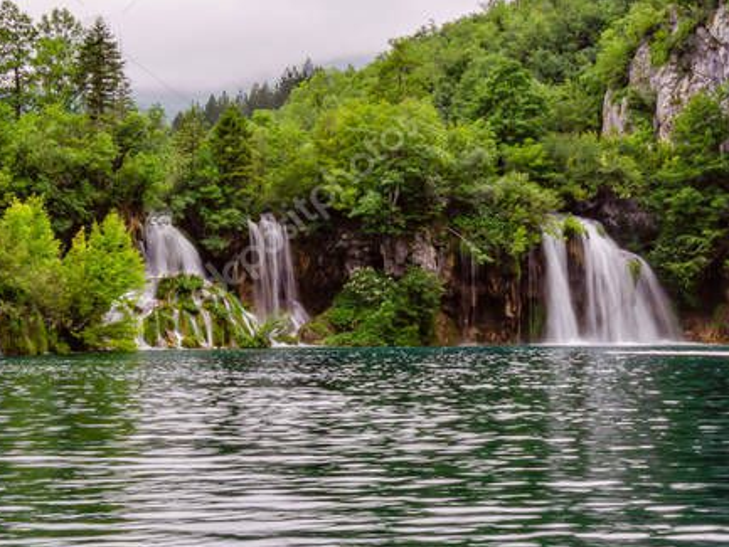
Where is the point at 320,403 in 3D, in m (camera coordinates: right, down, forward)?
(-1.22, 3.49, 29.69)

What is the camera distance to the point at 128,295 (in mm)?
71973

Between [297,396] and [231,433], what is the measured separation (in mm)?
10002

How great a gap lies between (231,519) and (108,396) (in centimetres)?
1928

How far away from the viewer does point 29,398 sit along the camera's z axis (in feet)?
97.7

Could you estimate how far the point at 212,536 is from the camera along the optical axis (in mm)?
11493

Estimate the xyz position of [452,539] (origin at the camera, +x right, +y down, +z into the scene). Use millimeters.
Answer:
(883, 2771, 11631)

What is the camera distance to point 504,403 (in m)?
29.8

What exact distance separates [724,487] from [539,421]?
9.23 meters

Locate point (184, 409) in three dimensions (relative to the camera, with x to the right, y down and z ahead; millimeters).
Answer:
(-4503, 3399, 27057)

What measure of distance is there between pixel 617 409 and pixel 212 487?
14.8m

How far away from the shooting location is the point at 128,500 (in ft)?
44.7

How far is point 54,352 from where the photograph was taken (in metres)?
63.2

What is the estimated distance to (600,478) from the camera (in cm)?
1614

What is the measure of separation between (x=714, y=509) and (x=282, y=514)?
5.15 meters

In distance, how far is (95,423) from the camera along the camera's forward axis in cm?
2321

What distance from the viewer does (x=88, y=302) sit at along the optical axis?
2618 inches

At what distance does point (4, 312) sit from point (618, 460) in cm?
5083
